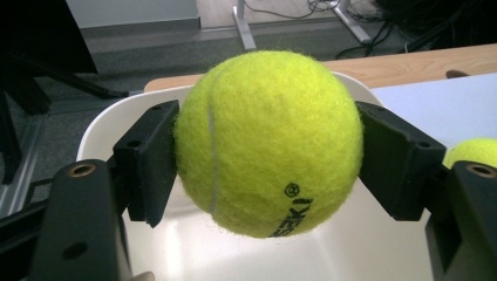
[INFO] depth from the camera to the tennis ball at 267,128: 7.7 cm.
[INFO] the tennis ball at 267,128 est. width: 6.7 cm.
